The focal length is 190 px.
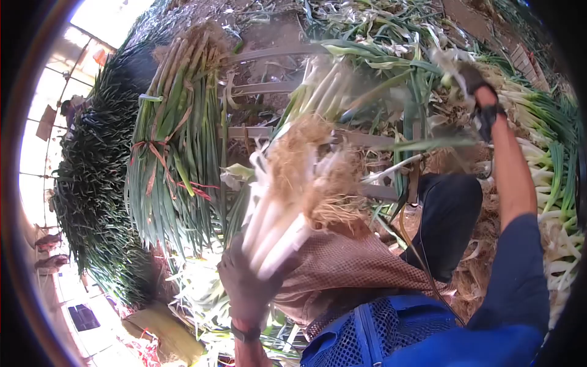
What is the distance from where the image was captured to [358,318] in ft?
0.71

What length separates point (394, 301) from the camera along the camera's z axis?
0.24 meters

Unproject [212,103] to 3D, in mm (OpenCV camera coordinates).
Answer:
(-365, -323, 617)

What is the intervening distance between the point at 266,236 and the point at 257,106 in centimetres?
81.3

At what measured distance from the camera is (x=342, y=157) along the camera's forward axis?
10.05 inches

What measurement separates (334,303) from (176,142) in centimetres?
69.4

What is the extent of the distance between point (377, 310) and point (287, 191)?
228 millimetres

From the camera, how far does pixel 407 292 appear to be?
12.32 inches

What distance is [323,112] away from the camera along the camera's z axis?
1.696 ft

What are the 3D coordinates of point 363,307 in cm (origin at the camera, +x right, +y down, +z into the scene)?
(8.7, 18.5, 23.2)

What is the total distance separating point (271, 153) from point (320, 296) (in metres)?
0.31

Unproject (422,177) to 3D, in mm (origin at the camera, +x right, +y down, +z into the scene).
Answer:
(423, -30, 588)

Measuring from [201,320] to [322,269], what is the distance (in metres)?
1.13

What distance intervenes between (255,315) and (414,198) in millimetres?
517

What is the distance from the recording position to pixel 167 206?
55.9 cm

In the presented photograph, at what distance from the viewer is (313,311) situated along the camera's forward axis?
35.4cm

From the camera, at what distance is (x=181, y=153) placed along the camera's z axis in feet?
1.79

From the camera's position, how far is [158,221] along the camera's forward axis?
53.4 centimetres
